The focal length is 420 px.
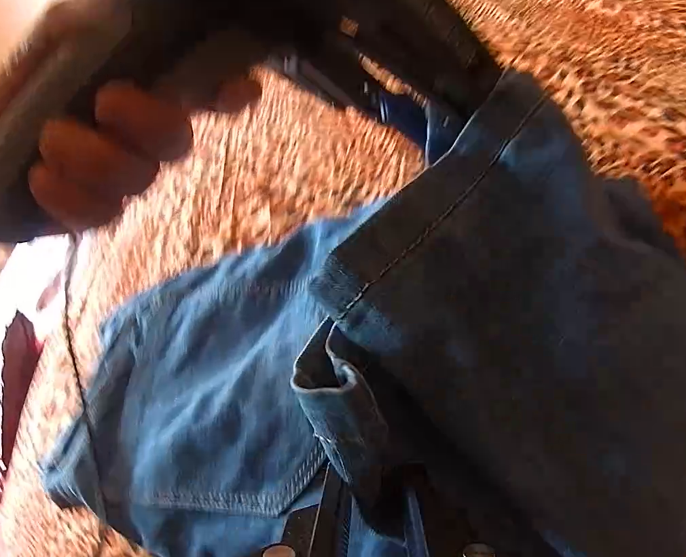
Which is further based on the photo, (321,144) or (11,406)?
(11,406)

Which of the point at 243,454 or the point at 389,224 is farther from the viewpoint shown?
the point at 243,454

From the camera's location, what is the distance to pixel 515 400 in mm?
122

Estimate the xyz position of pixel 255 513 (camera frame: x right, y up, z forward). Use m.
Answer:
(-0.039, -0.098, 0.154)

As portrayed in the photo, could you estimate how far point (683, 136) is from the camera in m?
0.200

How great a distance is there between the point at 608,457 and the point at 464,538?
7.6 centimetres

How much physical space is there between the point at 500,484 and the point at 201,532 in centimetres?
13.7

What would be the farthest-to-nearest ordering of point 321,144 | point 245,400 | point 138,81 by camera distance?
point 321,144, point 245,400, point 138,81

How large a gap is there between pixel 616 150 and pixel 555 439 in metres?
0.200

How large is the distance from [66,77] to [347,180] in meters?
0.233

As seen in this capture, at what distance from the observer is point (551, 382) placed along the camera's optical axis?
125 millimetres

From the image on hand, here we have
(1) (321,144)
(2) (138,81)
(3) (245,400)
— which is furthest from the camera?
(1) (321,144)

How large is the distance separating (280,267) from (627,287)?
0.588 feet

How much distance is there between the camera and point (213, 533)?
0.514 feet

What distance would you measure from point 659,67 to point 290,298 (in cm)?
36.0

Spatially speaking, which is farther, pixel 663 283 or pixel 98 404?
pixel 98 404

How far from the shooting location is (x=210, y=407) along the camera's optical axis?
0.193 metres

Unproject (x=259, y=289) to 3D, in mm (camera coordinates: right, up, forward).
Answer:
(-48, -5, 237)

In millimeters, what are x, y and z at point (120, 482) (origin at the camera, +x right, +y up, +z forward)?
(-131, -109, 194)

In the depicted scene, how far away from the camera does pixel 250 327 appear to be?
226 mm

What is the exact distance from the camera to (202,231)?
14.42 inches

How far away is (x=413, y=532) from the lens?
0.076 metres

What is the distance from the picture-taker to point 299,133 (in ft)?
1.265
